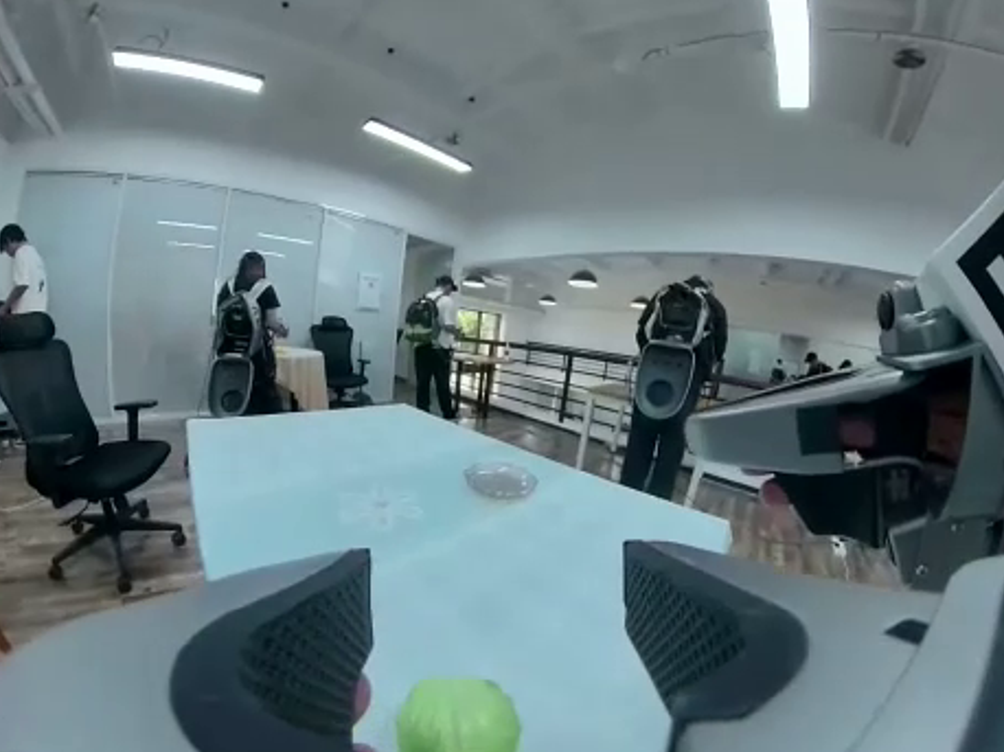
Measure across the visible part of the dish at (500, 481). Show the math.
Actual span ≈ 16.2 cm
Opposite edges: (465, 481), (538, 481)
Span in the image = 538 − 465 = 73 px
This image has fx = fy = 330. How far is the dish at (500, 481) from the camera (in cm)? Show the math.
Distance from the camera = focal length × actual span / span in the image = 330 × 16.2 / 73 = 73.2 cm
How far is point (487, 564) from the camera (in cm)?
44.8
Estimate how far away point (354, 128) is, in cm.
286.4
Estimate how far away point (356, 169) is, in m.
3.07
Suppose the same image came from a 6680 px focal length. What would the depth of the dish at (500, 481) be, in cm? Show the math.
Distance from the camera = focal length × actual span / span in the image = 6680 × 16.2 / 73 = 1482.4 cm
